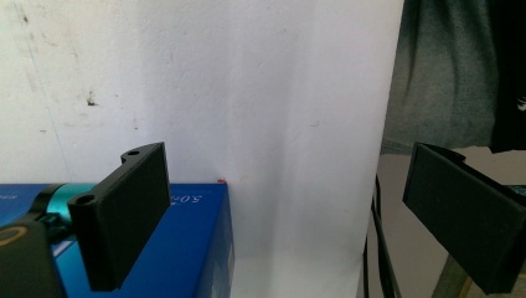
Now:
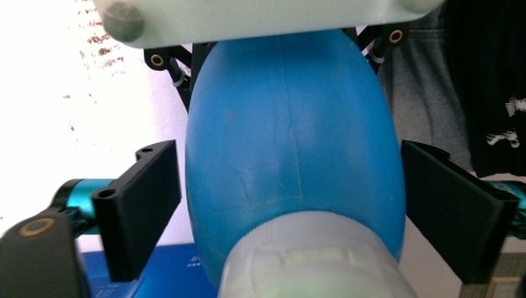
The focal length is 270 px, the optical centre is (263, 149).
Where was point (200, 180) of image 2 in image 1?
moved
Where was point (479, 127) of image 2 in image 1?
[512, 87]
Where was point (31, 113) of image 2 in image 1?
out of view
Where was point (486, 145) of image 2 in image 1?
[516, 111]
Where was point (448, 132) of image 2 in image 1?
[475, 92]
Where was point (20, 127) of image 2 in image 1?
out of view
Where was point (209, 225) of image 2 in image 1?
moved
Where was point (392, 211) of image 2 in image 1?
moved
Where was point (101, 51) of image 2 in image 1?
out of view
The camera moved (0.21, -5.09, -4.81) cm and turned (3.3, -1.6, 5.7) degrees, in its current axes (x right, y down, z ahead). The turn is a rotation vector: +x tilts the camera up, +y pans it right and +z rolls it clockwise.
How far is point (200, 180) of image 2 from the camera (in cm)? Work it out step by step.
In image 1: it moved, so can't triangulate
Depth by eye ≈ 7.3 cm
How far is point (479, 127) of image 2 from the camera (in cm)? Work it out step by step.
In image 1: (512, 87)
Lens distortion: small
With the camera's turn undone = (512, 87) rotated by (-3.3, 1.6, -5.7) degrees = (516, 77)
Parallax in y = 77 - 127 = -50 px
Pixels from centre = 77 - 149 = -72 px
Depth = (focal length * move down - pixels from centre * move ahead) / parallax = (270 * (-5.09) - (-72) * (-4.81)) / (-50) = (-1374.3 - 346.32) / (-50) = -1720.62 / (-50) = 34.4 cm
